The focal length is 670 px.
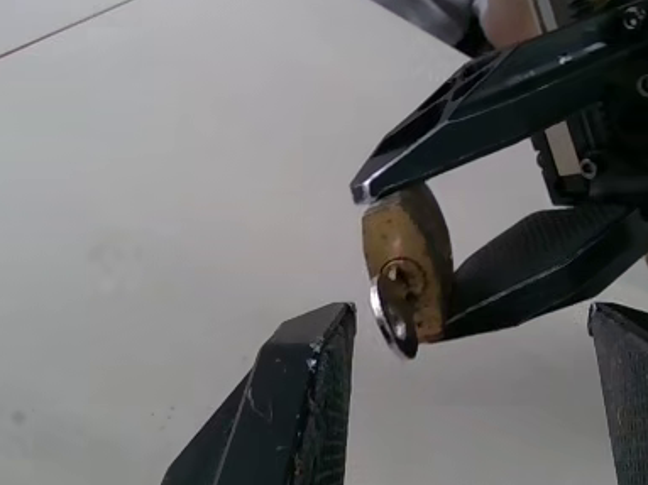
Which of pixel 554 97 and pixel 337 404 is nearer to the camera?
pixel 337 404

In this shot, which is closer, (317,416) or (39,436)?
(317,416)

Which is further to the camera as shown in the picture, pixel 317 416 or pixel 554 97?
pixel 554 97

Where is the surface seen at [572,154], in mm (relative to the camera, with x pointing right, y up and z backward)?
(58, 21, -150)

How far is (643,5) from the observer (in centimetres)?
11.9

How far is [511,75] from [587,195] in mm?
44

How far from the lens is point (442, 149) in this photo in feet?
0.377

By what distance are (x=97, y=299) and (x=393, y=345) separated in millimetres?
150

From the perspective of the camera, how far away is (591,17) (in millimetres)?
125

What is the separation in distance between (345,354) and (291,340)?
0.018m

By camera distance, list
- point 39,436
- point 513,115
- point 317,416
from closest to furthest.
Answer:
1. point 317,416
2. point 513,115
3. point 39,436

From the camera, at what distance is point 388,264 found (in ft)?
0.377

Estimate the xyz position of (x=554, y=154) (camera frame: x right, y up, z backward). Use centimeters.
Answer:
(5.5, 2.1, -15.3)

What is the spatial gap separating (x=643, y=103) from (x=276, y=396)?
0.098m

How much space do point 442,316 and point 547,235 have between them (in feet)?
0.102

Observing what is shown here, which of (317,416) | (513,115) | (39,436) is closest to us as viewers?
(317,416)

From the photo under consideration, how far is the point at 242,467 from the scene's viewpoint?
0.213 feet

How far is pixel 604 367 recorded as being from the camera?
9.6 centimetres

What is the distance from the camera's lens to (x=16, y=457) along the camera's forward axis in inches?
7.28

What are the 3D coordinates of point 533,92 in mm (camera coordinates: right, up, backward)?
(37, 27, -115)

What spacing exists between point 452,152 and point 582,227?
0.034 m

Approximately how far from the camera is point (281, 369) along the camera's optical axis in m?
0.077

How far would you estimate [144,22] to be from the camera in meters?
0.412
